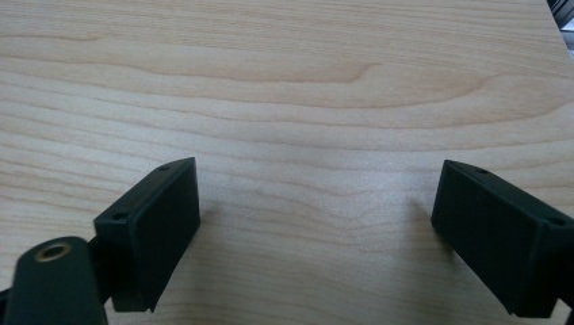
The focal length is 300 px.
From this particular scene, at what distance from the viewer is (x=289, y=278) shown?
0.09 meters

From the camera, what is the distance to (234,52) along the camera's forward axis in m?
0.14

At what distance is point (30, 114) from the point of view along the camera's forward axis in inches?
4.81

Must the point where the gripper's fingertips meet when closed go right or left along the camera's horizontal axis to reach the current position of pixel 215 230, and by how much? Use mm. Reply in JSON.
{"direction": "left", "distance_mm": 33}

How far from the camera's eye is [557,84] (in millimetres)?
129

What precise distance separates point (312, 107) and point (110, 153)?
0.268ft

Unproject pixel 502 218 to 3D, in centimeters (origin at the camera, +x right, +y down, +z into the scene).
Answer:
(4.8, 1.3, 6.5)

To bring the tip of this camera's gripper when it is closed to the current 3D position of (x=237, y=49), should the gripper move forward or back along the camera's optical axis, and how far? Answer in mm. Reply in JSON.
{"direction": "forward", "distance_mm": 27}

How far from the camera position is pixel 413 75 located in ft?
0.43

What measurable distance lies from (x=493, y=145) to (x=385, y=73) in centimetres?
5.3

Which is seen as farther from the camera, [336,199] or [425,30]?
[425,30]

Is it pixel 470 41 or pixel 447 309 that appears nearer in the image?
pixel 447 309

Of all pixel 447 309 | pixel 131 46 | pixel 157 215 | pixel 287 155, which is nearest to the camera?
pixel 157 215

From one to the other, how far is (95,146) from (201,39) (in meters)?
0.07

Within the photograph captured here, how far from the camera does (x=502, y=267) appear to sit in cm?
6.5

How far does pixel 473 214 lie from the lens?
0.242ft

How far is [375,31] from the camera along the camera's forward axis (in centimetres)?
14.5

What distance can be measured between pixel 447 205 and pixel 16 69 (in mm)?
185

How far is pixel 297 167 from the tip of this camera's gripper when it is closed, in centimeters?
0.7

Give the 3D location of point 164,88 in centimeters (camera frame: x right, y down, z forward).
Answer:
(-5.3, -3.2, 12.8)

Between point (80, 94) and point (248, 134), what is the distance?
3.05 inches

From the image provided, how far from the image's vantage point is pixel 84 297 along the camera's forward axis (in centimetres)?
4.5

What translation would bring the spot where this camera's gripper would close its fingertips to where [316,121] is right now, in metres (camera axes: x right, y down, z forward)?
(0.003, -0.023, 0.008)

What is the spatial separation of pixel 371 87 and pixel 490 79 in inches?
2.15

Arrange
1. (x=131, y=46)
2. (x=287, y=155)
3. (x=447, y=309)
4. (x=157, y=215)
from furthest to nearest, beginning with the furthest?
(x=131, y=46)
(x=287, y=155)
(x=447, y=309)
(x=157, y=215)

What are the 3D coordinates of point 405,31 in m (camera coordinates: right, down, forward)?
(0.059, -0.065, 0.145)

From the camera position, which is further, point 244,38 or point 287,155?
point 244,38
